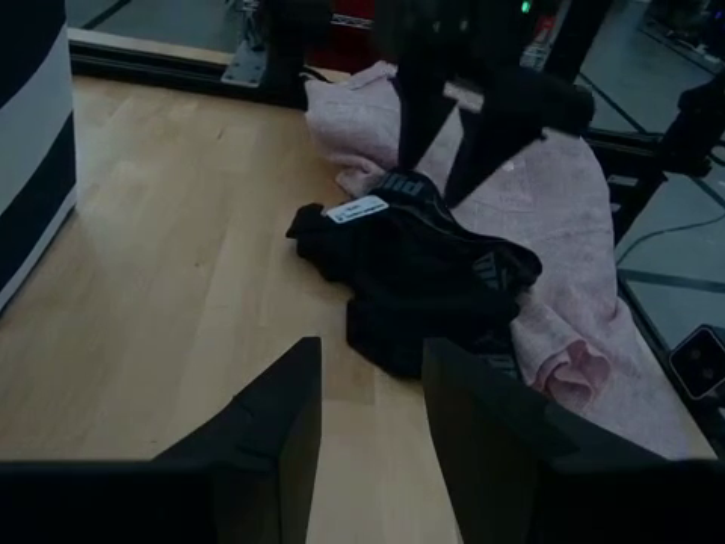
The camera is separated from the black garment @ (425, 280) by 376 mm.
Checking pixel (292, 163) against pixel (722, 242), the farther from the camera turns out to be pixel (722, 242).
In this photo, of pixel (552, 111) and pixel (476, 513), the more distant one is pixel (552, 111).
